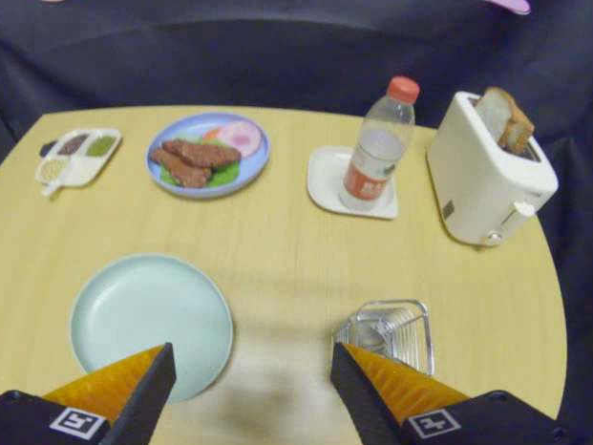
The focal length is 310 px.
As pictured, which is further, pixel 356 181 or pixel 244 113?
pixel 244 113

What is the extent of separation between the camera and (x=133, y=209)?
1.354 feet

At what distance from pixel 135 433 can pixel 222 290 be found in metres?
0.29

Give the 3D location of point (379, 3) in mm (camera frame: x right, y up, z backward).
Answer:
(184, 487, -432)

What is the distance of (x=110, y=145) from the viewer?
471 mm

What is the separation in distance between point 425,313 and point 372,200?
0.20 meters

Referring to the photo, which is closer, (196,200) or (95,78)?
(196,200)

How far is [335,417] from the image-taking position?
0.28 m

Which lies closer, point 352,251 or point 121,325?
point 121,325

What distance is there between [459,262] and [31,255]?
2.154ft

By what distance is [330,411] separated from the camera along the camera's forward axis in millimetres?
282

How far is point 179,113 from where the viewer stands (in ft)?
1.84

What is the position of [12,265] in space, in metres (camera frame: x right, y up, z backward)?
(-0.440, -0.082, -0.323)

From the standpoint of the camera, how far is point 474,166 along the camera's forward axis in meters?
0.35

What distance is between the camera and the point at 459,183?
1.289ft

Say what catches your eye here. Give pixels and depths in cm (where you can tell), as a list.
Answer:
- pale green round plate (151, 318): 31.8 cm
- light wooden tabletop (267, 252): 39.4 cm
- white toaster (488, 176): 32.2 cm
- white divided dish (76, 156): 45.1 cm
- white square coaster (327, 180): 46.6 cm
- wire cutlery holder (391, 331)

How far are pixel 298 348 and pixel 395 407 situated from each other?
0.26 m

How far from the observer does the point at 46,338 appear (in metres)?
0.28
